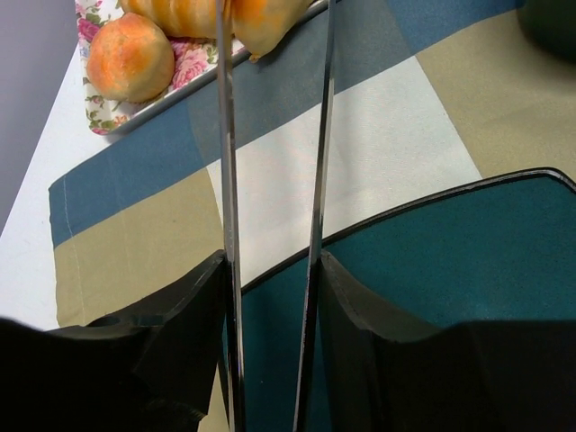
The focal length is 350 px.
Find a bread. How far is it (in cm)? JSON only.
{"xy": [130, 60], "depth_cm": 23.8}
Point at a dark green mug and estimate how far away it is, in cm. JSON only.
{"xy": [546, 20], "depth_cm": 15.0}
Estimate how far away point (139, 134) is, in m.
0.26
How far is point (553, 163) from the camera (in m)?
0.15
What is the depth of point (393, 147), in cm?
18.1
